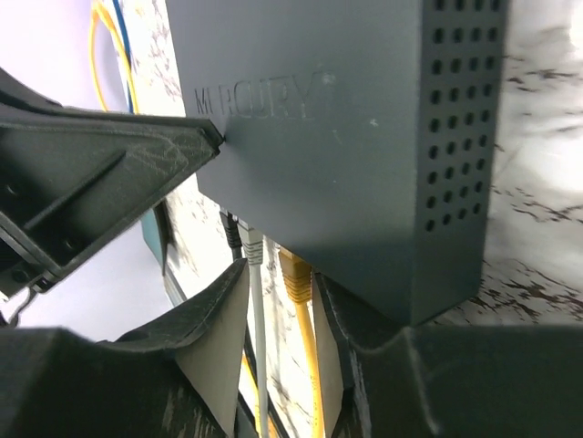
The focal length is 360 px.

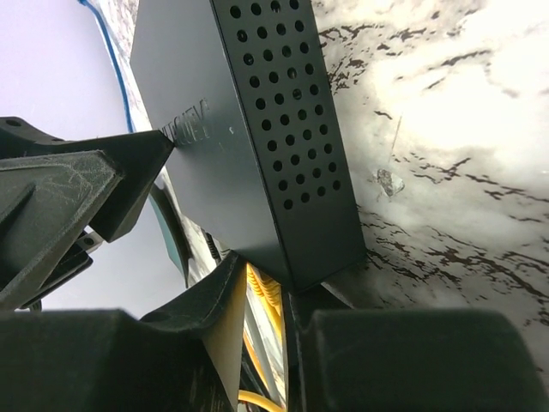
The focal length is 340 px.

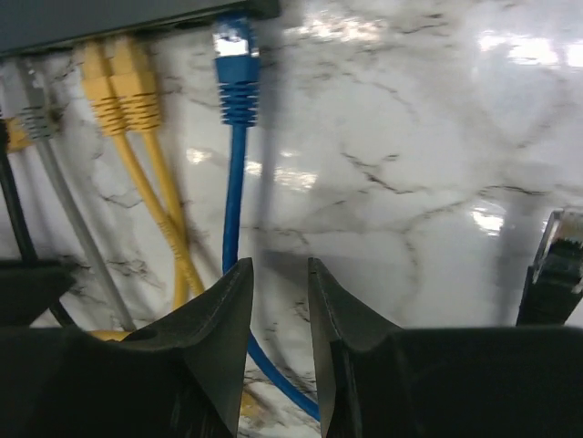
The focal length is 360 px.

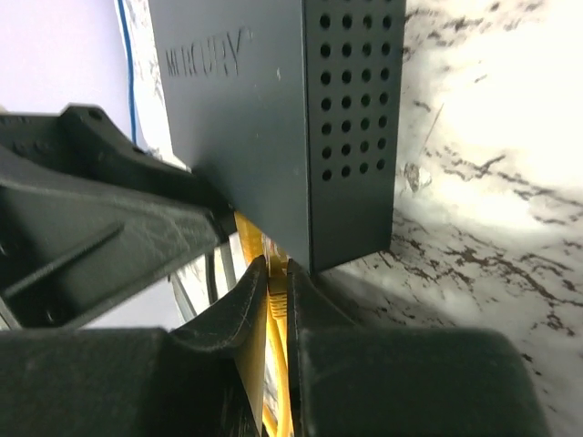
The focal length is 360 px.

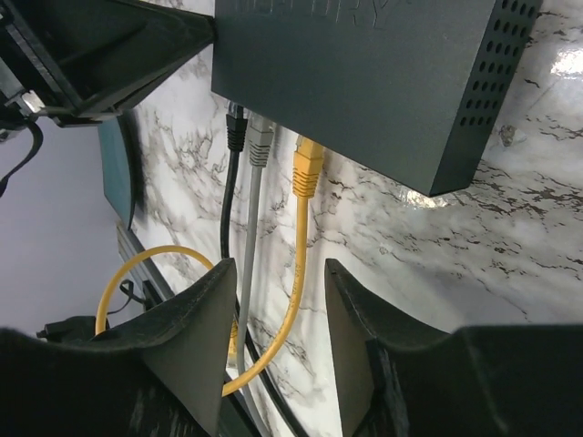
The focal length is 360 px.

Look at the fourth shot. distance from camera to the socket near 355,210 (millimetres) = 84
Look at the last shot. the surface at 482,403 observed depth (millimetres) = 33
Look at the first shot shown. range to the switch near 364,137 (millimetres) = 76
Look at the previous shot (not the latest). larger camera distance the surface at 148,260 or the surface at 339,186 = surface at 148,260
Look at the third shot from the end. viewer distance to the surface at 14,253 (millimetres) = 217
